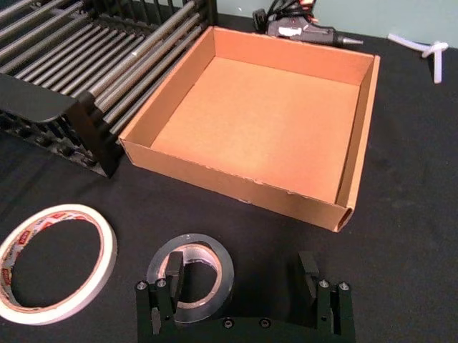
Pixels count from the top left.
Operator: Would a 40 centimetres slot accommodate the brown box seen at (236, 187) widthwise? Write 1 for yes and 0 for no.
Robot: 1
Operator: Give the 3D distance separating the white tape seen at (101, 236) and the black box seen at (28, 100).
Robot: approximately 11.6 centimetres
